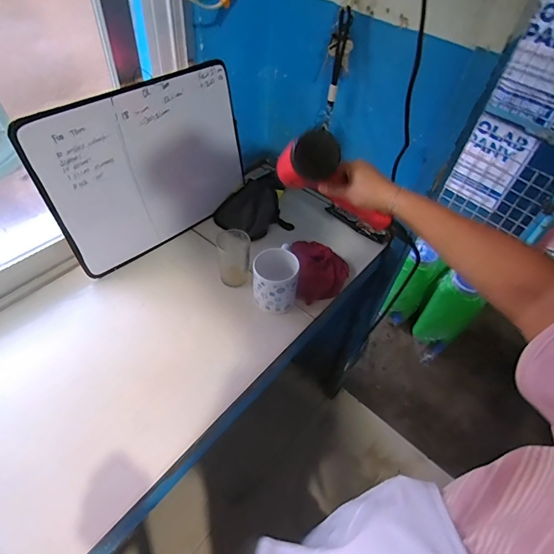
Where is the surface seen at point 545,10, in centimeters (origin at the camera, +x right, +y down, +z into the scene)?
(82.4, -82.0, 113.5)

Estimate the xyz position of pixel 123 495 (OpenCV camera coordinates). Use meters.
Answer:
(-0.211, 0.301, 0.508)

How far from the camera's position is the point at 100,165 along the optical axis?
62.0 cm

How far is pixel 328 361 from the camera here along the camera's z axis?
1.537m

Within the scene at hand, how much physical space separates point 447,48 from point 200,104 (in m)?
0.433

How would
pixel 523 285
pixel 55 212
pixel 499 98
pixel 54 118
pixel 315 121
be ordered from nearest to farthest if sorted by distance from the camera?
pixel 523 285 < pixel 54 118 < pixel 55 212 < pixel 315 121 < pixel 499 98

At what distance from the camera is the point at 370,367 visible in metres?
1.635

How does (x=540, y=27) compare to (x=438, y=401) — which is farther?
(x=438, y=401)

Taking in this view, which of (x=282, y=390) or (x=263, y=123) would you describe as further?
(x=282, y=390)

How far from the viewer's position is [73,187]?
606 millimetres

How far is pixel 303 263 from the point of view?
28.64 inches

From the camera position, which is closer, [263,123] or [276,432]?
[263,123]

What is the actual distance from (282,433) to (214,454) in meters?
0.280

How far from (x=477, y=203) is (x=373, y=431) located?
1052 mm

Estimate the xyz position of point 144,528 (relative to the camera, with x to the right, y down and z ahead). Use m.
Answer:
(-0.421, 0.795, 1.170)

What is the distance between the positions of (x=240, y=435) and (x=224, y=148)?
3.651 feet

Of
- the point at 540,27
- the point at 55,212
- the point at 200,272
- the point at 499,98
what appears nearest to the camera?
the point at 55,212

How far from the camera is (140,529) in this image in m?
1.164

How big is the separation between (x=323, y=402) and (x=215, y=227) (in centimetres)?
99.2

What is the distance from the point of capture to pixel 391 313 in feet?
5.779

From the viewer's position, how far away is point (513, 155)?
1394 millimetres

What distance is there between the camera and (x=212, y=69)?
2.290 ft

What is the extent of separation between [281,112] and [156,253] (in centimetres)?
44.0
